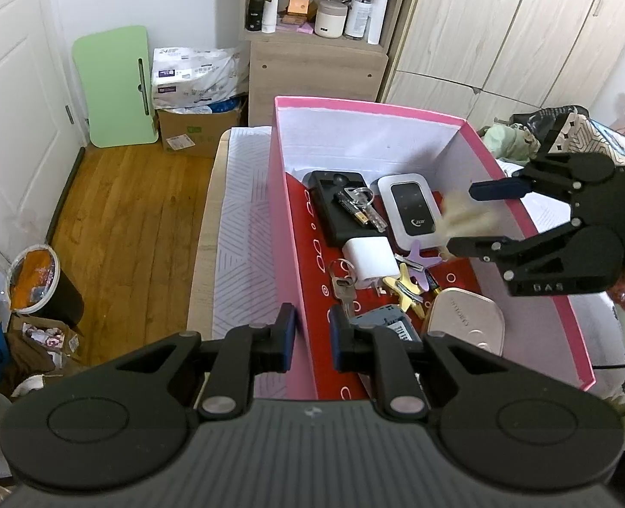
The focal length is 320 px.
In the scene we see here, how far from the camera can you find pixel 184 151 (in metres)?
1.282

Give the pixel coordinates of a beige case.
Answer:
(467,320)

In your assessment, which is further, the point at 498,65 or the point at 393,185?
the point at 498,65

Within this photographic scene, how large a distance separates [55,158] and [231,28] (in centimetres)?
93.1

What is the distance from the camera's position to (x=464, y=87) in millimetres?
982

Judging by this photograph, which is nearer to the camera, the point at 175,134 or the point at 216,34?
the point at 216,34

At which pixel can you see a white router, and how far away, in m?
[410,207], 0.330 m

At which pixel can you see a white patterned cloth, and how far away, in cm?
(240, 237), 30.4 cm

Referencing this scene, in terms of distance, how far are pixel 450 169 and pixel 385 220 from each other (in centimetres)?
10.2

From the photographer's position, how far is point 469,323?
0.249 meters

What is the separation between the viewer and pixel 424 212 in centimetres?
32.6

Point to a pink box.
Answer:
(291,237)

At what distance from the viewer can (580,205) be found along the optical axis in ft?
0.551

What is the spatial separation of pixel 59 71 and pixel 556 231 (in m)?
1.642

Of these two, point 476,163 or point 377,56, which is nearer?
point 476,163

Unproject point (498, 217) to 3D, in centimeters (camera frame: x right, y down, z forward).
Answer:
(17.6, -3.2, 26.7)

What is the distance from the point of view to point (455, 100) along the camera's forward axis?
103.7 cm

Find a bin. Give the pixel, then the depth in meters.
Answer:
[38, 286], 0.667 meters

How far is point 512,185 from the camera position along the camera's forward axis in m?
0.232

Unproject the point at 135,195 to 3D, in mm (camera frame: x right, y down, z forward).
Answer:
(-736, -235, 1176)

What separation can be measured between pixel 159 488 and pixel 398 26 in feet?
3.744

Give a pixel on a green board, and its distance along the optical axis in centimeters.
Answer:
(114,88), 107.3 centimeters

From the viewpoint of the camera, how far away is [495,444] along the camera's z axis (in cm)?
4.4
